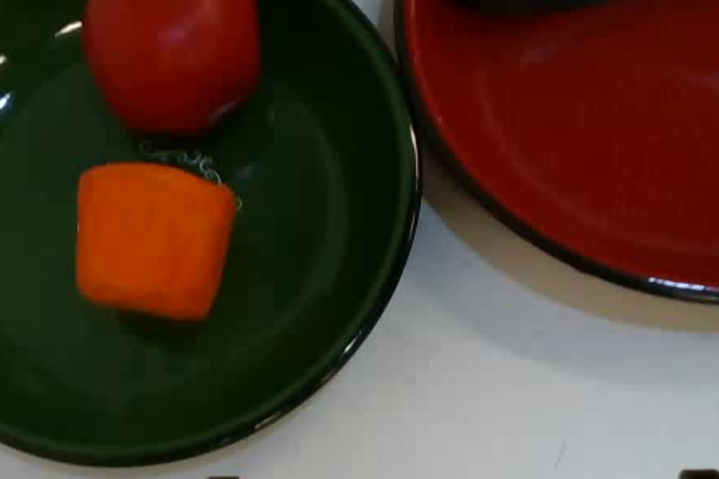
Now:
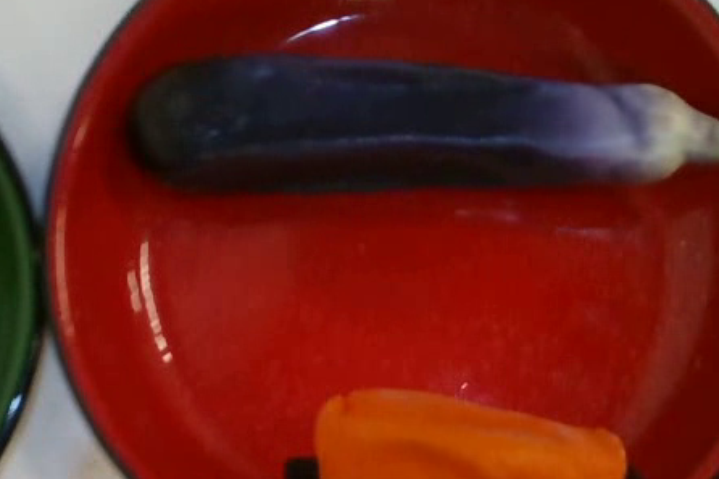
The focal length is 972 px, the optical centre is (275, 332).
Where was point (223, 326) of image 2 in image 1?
[556, 120]
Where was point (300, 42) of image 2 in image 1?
out of view
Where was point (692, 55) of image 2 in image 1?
out of view
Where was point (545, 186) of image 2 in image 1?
out of view
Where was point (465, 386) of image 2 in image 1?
out of view
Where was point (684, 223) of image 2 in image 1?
out of view
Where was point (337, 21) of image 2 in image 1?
out of view
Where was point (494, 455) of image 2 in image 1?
out of view
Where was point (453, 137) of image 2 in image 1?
out of view
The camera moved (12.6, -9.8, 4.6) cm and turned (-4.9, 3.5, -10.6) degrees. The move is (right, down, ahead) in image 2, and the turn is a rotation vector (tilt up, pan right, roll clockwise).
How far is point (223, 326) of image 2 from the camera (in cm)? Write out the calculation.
Same point in image 1: (556, 120)
Lens distortion: small
With the camera's turn undone = (556, 120) rotated by (4.9, -3.5, 10.6) degrees = (540, 87)
Disparity in x = 540 - 223 = 317 px
Pixels from centre = 540 - 275 = 265 px
Depth = (focal length * move right - pixels from centre * move ahead) / disparity = (972 * 12.6 - 265 * 4.6) / 317 = (12247.2 - 1219) / 317 = 11028.2 / 317 = 34.8 cm
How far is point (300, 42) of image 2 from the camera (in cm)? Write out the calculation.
Same point in image 1: out of view, so can't triangulate
Depth ≈ 36.9 cm
